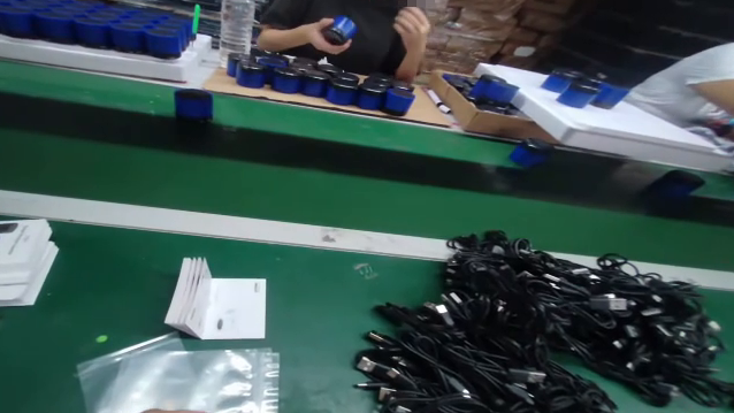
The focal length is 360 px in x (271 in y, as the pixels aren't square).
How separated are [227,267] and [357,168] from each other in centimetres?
40.8

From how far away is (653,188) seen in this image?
943 millimetres

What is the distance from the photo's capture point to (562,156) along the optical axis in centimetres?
88.2

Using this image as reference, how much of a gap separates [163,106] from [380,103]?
41.8cm

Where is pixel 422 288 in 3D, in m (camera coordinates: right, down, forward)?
(0.056, 0.116, 0.397)

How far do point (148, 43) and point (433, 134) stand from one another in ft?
1.912

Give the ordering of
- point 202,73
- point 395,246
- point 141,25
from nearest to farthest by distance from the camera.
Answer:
point 395,246 < point 141,25 < point 202,73

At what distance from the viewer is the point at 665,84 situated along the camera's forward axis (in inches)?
55.07

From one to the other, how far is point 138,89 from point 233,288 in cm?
54.9

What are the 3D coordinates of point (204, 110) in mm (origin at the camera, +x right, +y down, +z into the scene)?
(-268, -211, 561)

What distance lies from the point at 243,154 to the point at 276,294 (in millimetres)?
387

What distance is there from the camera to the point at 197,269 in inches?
11.13

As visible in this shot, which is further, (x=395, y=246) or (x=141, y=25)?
(x=141, y=25)

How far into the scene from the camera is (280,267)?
1.181 ft

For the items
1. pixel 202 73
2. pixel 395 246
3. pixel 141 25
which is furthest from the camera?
pixel 202 73

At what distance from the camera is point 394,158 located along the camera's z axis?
2.303 feet

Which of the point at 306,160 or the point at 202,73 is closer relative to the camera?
the point at 306,160

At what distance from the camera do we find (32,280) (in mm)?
255

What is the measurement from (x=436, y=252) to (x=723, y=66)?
4.415 feet

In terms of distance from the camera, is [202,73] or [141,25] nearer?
[141,25]

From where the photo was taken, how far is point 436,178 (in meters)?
0.788

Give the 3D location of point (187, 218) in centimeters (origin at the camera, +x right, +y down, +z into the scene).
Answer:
(-19.8, 1.7, 37.2)

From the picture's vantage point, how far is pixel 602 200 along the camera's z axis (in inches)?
36.89
